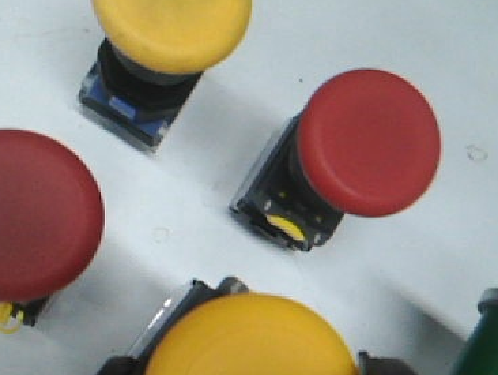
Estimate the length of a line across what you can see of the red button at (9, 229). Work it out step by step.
Physical size ≈ 3.7 cm
Opposite edges: (9, 130), (9, 300)
Size in pixels = 300 − 130 = 170 px
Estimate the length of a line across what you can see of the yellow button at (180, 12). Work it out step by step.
Physical size ≈ 3.6 cm
Opposite edges: (95, 12), (249, 12)
Size in pixels = 249 − 95 = 154 px
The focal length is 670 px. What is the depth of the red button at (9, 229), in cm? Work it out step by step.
Depth = focal length × physical size / size in pixels = 670 × 3.7 / 170 = 14.6 cm
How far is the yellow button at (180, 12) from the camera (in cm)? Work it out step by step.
Depth = focal length × physical size / size in pixels = 670 × 3.6 / 154 = 15.7 cm
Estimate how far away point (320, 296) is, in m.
0.24
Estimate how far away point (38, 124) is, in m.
0.22
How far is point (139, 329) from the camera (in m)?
0.22
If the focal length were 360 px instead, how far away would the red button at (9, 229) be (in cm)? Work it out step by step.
Depth = focal length × physical size / size in pixels = 360 × 3.7 / 170 = 7.8 cm
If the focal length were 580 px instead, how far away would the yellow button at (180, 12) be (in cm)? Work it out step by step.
Depth = focal length × physical size / size in pixels = 580 × 3.6 / 154 = 13.6 cm
